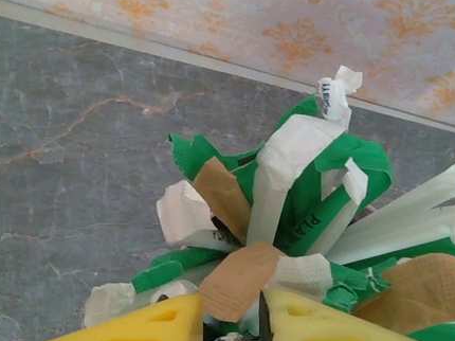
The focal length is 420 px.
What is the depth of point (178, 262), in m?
0.11
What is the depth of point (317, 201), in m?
0.13
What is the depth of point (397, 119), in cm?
37.2
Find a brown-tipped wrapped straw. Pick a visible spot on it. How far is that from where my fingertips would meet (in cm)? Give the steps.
Where the fingertips would meet: at (229, 311), depth ≈ 9.4 cm
Brown-tipped wrapped straw: at (240, 279), depth ≈ 10.0 cm
Ahead = object depth − fingertip depth = 10.0 − 9.4 = 0.6 cm
Right of the fingertips ≈ 0.3 cm
Down from the fingertips ≈ -0.6 cm
Total distance = √(ahead² + right² + down²) = √(0.6² + 0.3² + (-0.6)²) = 0.9 cm
